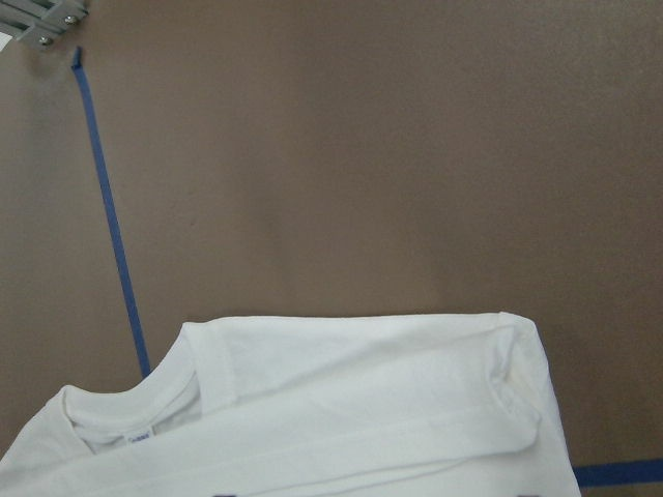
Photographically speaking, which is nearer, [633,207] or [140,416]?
[633,207]

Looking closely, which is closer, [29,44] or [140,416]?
[140,416]

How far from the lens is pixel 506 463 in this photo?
234 mm

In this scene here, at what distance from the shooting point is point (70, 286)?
38.4cm

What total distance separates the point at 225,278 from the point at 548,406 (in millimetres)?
201

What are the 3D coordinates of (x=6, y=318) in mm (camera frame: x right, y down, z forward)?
(-289, 63, 423)

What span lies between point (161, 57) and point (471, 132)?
23.0 cm

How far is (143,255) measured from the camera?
34.7 centimetres

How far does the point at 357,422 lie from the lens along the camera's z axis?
0.268m

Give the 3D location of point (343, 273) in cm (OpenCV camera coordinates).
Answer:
(0.6, 1.5, 27.6)

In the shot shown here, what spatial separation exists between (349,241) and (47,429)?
1.028 ft

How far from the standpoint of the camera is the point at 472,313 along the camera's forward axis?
0.800ft

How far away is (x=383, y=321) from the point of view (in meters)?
0.264

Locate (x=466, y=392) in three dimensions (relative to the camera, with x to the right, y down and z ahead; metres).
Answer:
(0.068, 0.074, 0.243)

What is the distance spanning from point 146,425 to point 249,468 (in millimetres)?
90

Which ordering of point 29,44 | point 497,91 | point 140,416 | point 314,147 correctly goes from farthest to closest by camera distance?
1. point 29,44
2. point 140,416
3. point 314,147
4. point 497,91

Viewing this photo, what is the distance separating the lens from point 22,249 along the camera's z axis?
41.4 cm

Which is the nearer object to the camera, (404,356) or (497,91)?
(497,91)

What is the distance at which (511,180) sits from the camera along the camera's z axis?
235mm

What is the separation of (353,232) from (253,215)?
71 mm

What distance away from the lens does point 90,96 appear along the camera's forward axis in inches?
14.77

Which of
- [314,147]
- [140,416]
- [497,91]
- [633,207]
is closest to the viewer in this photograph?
[633,207]

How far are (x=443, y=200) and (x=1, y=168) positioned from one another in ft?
1.316
